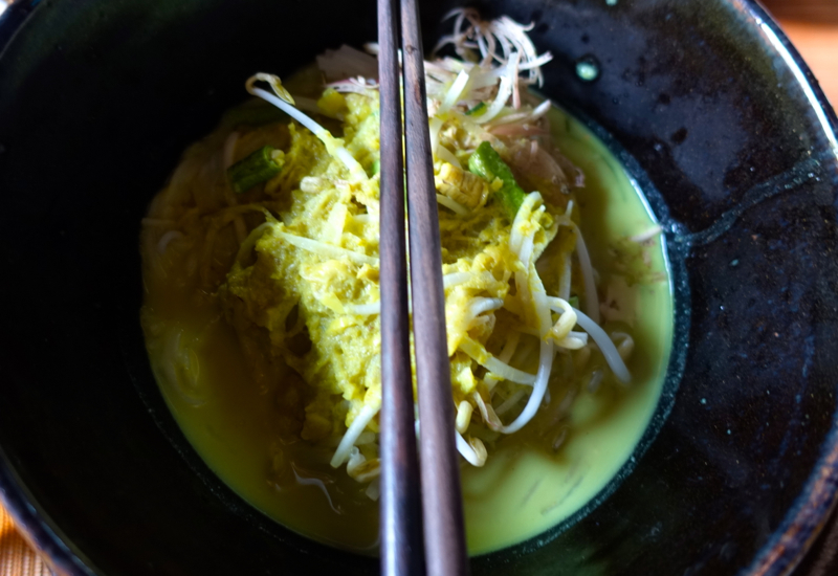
Query: width of the noodle soup? Measure in metres. Use a full sentence.
Result: From the image, the width of the noodle soup is estimated at 0.130 m.
